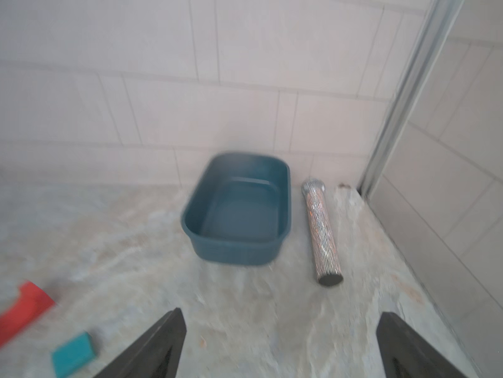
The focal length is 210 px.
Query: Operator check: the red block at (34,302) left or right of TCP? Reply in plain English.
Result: Compared with the jaws, the red block at (34,302) is off to the left.
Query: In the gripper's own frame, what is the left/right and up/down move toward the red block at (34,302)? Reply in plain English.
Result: To center the red block at (34,302) on the tool axis, the gripper moves 11.4 in to the left and 4.9 in down.
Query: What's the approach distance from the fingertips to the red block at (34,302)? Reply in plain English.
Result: The fingertips would draw even with the red block at (34,302) after a forward move of 4.0 in.
